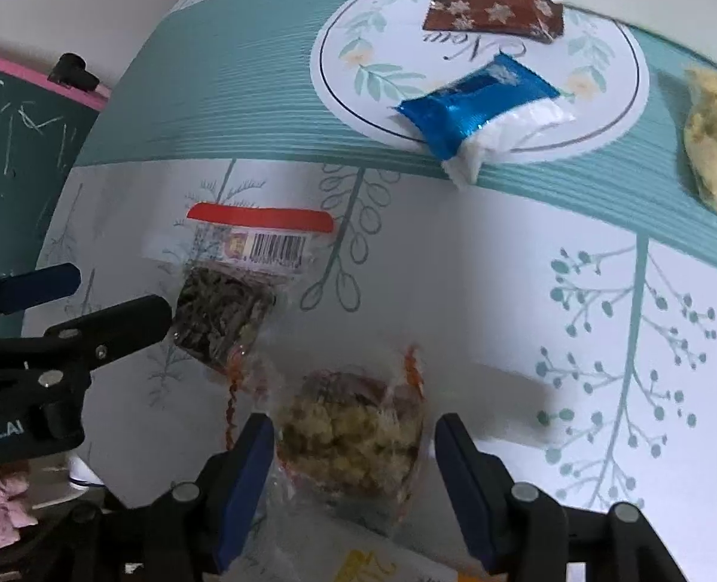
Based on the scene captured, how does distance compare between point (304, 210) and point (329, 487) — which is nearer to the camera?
point (329, 487)

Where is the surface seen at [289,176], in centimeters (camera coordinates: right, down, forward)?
(-3.4, -5.7, 17.4)

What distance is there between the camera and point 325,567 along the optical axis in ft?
0.379

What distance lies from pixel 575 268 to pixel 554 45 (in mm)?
132

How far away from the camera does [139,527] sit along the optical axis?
0.060 metres

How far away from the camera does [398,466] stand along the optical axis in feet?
0.341

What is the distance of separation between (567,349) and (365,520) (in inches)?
4.04

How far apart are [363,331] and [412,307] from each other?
21 mm

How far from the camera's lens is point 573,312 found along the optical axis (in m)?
0.120

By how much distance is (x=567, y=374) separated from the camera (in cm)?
11.5

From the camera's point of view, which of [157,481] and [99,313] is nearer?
[99,313]

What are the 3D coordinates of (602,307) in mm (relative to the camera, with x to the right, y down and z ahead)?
(92, 4, 116)

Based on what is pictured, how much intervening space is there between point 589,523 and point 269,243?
0.164 metres

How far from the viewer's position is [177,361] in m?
0.173

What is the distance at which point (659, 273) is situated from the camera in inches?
4.33

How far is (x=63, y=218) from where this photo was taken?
0.866 feet

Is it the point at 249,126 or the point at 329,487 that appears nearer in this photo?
the point at 329,487
